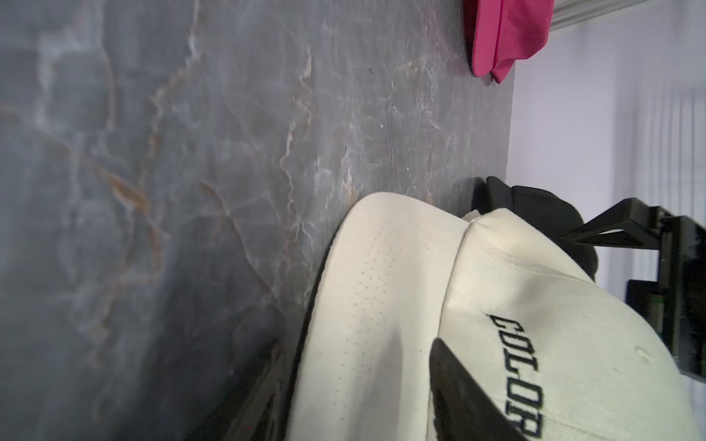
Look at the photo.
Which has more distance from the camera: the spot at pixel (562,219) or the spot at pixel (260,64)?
The spot at pixel (562,219) is farther.
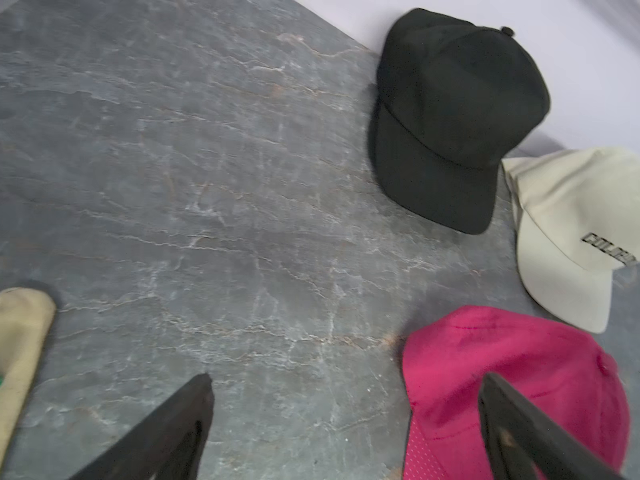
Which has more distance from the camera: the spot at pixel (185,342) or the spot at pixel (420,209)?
The spot at pixel (420,209) is farther.
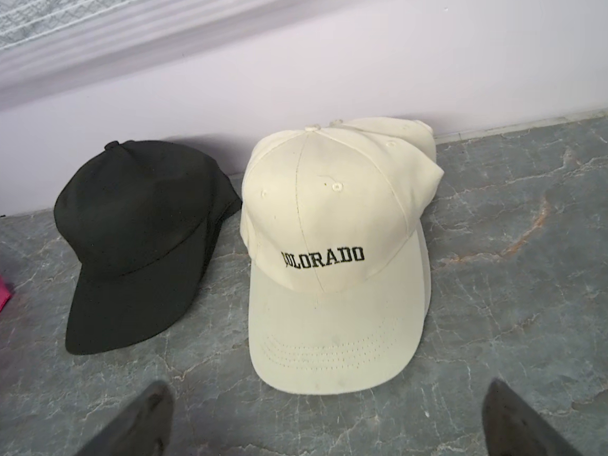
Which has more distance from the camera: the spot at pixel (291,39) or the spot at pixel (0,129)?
The spot at pixel (0,129) is farther.
